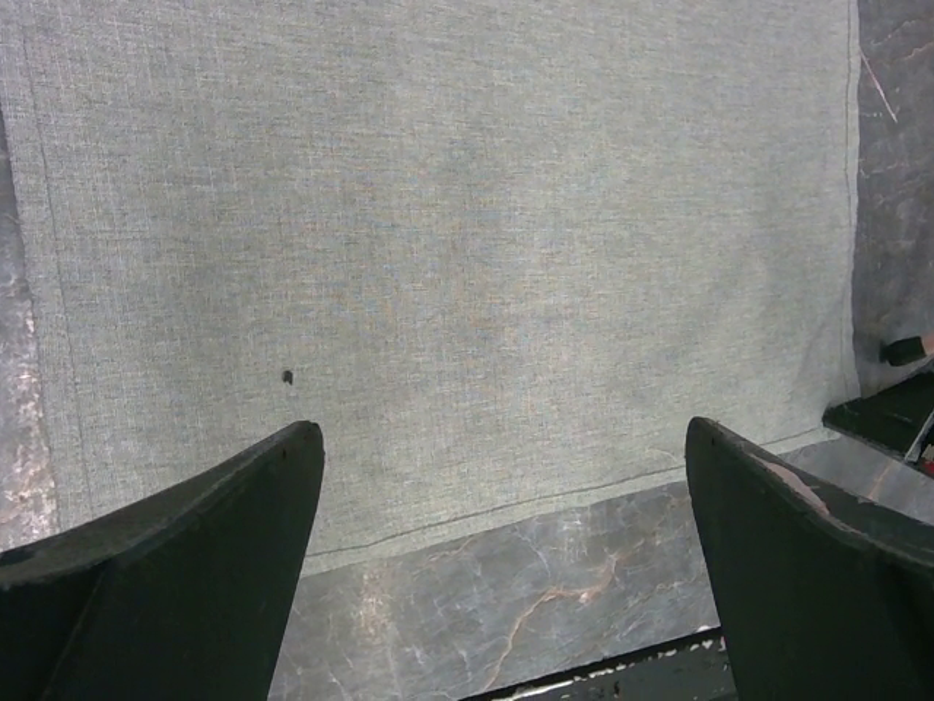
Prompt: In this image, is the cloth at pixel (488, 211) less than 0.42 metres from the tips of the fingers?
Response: Yes.

